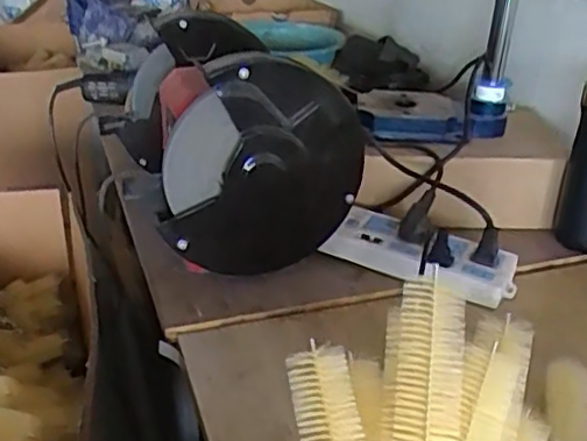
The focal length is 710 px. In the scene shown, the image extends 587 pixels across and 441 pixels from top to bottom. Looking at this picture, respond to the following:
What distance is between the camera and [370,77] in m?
1.280

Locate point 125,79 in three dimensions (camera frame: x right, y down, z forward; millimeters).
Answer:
(-329, -275, 1375)

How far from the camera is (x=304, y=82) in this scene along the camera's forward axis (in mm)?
700

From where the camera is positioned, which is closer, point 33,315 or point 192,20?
point 192,20

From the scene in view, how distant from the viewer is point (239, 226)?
741 millimetres

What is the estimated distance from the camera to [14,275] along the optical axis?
1.137m

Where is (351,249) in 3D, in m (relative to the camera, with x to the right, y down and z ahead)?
(0.066, 0.033, 0.811)

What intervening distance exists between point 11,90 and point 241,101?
146.2 cm

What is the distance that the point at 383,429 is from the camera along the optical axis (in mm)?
405

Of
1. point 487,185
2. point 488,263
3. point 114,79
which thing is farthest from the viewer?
point 114,79

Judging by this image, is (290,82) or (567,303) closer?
(290,82)

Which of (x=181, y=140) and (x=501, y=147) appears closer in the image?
(x=181, y=140)

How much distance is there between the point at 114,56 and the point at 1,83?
25.05 inches

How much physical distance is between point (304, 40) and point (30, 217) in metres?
0.769

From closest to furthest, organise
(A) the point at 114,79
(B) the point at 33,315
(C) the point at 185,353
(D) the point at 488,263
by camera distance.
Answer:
1. (C) the point at 185,353
2. (D) the point at 488,263
3. (B) the point at 33,315
4. (A) the point at 114,79

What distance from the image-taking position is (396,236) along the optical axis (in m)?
0.799

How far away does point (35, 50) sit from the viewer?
2.484 m

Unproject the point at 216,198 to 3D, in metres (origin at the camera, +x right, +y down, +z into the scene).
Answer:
(-0.079, -0.023, 0.720)

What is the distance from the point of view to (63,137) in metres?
1.468

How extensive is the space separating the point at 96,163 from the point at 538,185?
922 mm

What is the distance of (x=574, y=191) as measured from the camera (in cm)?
83.6

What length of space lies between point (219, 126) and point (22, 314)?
1.898 feet

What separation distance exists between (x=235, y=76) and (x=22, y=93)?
143.4cm
